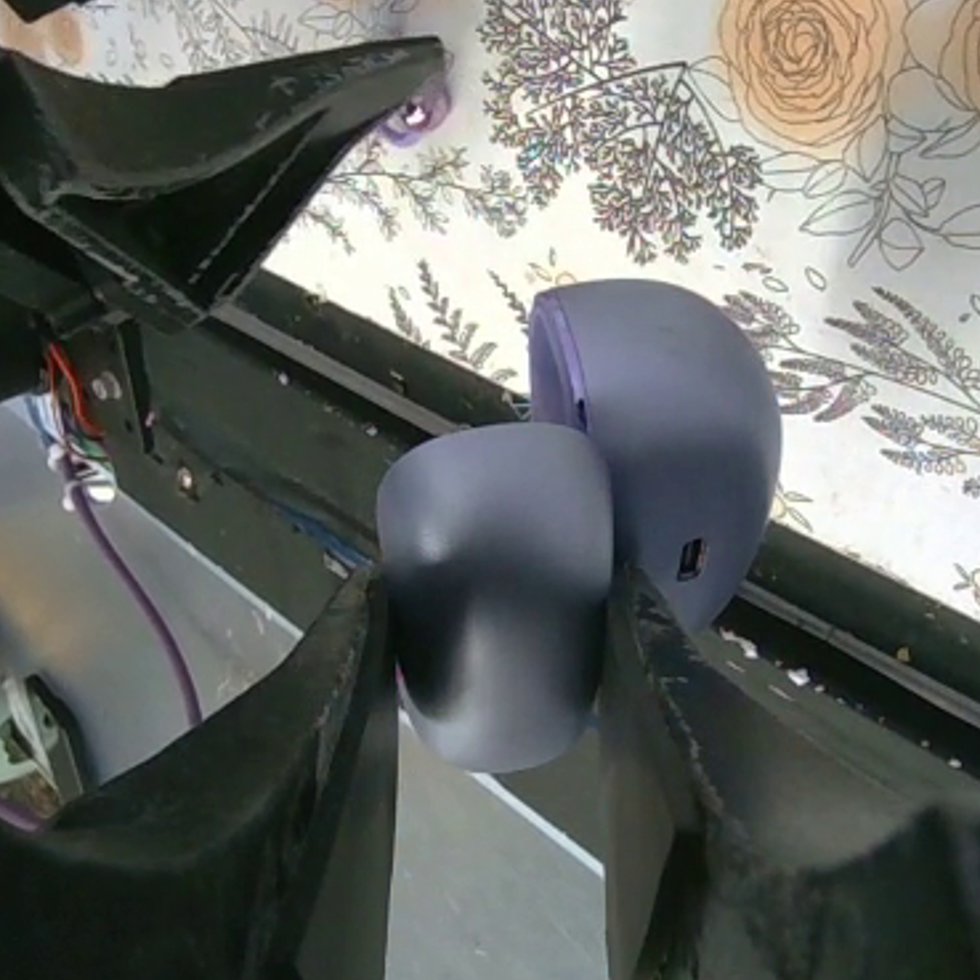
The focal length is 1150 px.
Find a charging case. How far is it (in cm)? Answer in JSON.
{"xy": [649, 375], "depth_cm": 13.1}
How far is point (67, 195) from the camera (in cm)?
17.0
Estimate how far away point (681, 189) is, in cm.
25.1
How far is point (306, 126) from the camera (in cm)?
23.4
